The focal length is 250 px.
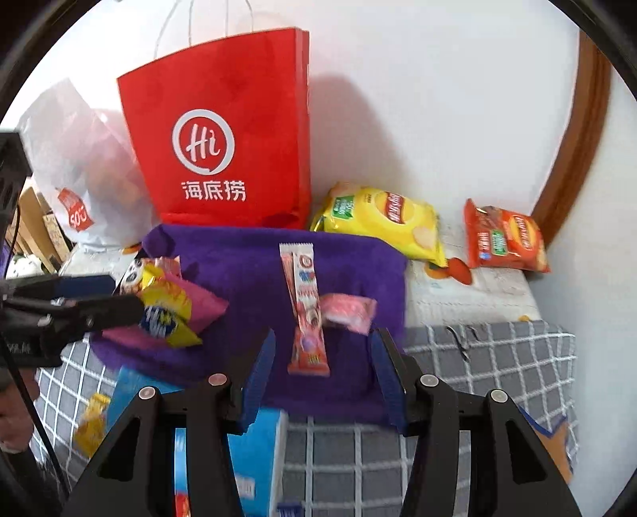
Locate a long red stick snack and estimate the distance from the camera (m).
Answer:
[307,314], 0.213 m

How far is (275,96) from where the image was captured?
17.9cm

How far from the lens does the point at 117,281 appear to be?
27.4 cm

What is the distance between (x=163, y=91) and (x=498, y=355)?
0.483 m

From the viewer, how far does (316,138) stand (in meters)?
0.327

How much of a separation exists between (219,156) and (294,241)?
0.138 metres

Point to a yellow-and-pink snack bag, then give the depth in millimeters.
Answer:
(175, 314), 190 millimeters

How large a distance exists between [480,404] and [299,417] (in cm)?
17.4

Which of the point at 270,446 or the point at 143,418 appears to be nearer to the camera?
the point at 143,418

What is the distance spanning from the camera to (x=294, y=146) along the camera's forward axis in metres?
0.219

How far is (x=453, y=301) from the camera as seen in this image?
282 mm

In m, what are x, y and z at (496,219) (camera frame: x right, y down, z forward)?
(0.288, -0.085, 0.328)

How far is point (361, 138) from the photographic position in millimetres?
323

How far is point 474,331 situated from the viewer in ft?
0.794

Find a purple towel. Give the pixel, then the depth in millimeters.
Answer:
[239, 263], 303 millimeters

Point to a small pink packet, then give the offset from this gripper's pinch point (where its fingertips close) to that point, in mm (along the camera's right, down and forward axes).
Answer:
(350, 312), offset (25, 4, 103)

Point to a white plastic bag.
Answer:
[80, 167]

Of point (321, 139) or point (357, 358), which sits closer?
point (357, 358)

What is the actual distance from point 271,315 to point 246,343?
0.042 meters

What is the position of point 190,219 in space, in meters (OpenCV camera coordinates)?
(-0.189, -0.072, 0.306)

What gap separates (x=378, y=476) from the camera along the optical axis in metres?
0.154

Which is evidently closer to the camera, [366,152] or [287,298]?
[287,298]

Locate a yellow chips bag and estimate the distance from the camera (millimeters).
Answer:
(382, 223), 312 millimeters
